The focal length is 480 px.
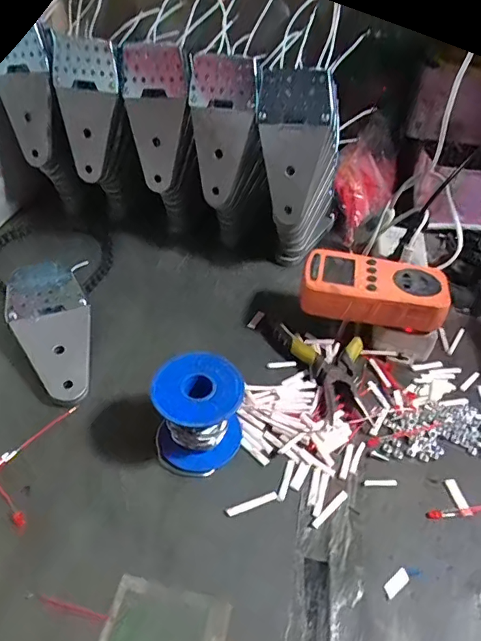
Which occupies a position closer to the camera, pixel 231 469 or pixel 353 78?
pixel 231 469

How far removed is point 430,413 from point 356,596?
0.165 metres

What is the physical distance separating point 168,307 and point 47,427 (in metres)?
0.171

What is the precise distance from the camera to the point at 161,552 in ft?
1.009

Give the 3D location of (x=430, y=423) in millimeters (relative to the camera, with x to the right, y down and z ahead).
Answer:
(155, 84, 394)

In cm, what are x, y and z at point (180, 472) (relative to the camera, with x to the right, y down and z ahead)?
(-4.3, 11.0, 34.8)

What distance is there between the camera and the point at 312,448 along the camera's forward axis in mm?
371

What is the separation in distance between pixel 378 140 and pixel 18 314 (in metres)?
0.466

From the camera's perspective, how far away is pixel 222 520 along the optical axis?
1.069 ft

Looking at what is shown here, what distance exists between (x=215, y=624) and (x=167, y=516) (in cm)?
7.2

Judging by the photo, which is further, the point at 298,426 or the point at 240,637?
the point at 298,426

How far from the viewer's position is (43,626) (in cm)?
27.3

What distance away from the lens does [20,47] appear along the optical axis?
0.485 m

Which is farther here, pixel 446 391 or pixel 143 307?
pixel 143 307

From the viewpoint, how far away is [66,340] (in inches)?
16.41

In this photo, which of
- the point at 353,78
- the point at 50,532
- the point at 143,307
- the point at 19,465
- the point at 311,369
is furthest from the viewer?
the point at 353,78

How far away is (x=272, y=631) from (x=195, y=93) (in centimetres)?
44.4

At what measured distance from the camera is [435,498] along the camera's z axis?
347 millimetres

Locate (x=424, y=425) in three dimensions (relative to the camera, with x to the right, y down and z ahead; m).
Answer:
(0.150, 0.085, 0.393)

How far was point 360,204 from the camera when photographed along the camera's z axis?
1.930ft

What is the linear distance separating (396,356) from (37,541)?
32.6 centimetres

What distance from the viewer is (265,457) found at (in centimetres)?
36.2

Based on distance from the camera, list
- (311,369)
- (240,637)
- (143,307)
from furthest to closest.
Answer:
(143,307) → (311,369) → (240,637)
